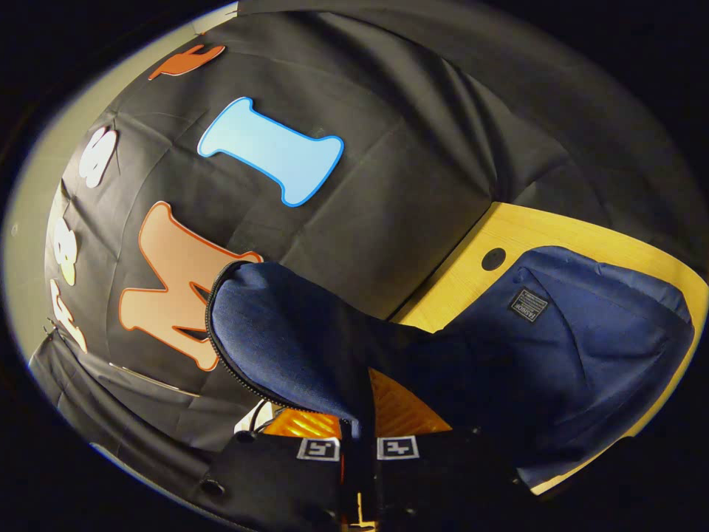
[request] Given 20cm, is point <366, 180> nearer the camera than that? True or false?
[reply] False
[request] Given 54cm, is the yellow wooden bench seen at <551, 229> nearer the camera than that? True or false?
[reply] True
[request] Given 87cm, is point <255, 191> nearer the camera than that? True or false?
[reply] True
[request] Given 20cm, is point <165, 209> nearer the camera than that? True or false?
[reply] False
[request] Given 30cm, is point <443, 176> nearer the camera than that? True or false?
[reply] False
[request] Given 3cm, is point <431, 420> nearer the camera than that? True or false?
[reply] False
